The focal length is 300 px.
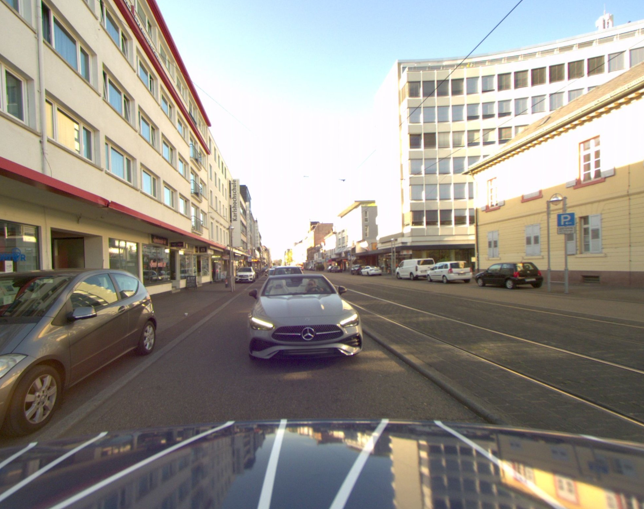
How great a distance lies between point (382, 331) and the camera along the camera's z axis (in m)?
7.15

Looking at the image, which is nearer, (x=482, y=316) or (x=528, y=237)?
(x=482, y=316)

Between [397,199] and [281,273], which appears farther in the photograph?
[397,199]

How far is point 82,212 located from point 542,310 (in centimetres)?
1463

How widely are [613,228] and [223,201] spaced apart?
3358 cm

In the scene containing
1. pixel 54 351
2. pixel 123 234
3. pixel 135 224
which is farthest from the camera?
pixel 123 234

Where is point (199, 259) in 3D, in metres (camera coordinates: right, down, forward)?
(-10.79, 0.47, 25.06)

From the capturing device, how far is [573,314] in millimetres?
10144

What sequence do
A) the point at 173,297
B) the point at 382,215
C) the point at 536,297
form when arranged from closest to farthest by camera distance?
1. the point at 536,297
2. the point at 173,297
3. the point at 382,215

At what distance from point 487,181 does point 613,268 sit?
10.9 metres

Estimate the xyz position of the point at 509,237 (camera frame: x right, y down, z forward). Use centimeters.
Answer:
(1305, -115, 2336)

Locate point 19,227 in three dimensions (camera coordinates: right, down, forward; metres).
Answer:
(-7.65, -0.70, 6.70)

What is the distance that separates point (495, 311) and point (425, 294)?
5676 millimetres

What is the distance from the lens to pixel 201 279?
81.8 ft

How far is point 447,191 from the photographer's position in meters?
39.9

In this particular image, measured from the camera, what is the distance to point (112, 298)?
4.18 m

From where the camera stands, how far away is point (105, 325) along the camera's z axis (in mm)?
3631

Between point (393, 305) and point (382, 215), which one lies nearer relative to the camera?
point (393, 305)

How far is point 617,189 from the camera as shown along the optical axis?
16.7 meters

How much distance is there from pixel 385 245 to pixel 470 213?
1209 cm

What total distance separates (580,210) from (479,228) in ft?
26.7

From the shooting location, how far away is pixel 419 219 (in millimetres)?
44920

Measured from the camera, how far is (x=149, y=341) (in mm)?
5124
